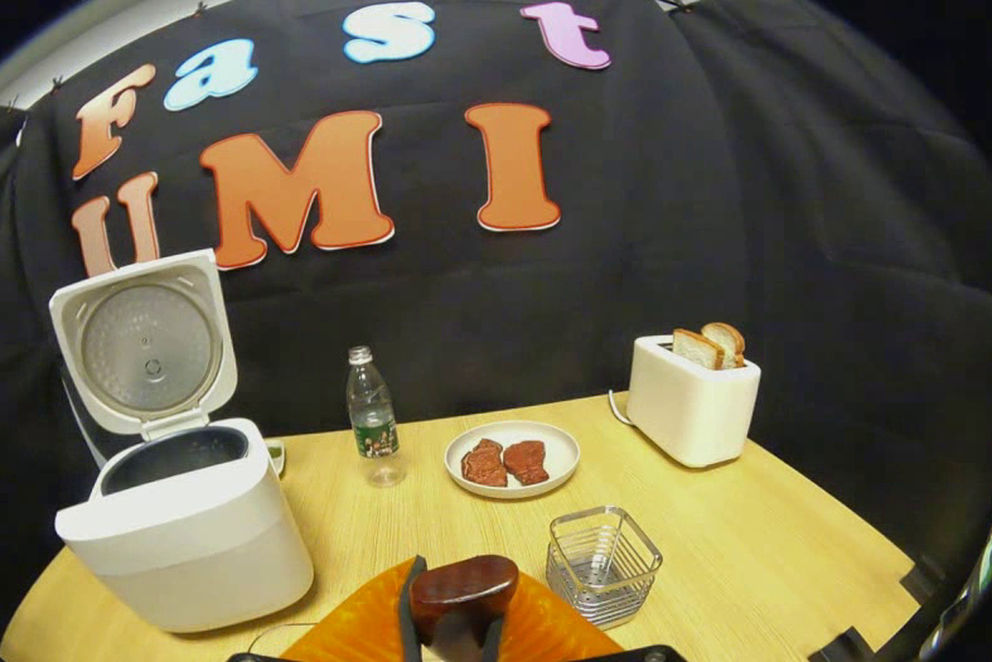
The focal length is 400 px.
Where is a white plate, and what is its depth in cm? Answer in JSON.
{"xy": [517, 430], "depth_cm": 66.0}
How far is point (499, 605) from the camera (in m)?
0.10
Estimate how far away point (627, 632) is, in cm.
26.2
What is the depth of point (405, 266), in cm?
70.9
